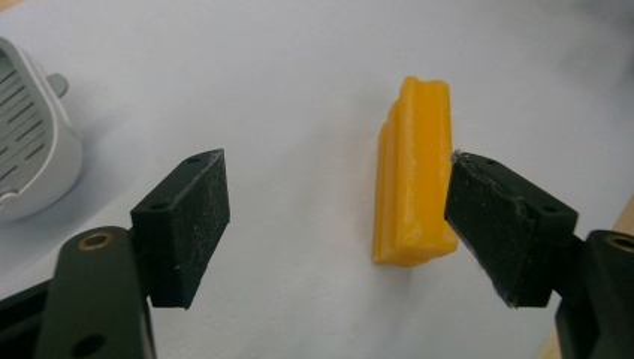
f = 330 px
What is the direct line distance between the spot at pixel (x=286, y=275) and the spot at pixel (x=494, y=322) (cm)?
14.1 centimetres
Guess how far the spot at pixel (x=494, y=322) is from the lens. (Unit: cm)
21.4 centimetres
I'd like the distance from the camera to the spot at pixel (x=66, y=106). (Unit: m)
0.257 metres
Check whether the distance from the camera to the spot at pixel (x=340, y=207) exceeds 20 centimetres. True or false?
true
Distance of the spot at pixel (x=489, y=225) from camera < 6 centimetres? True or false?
false
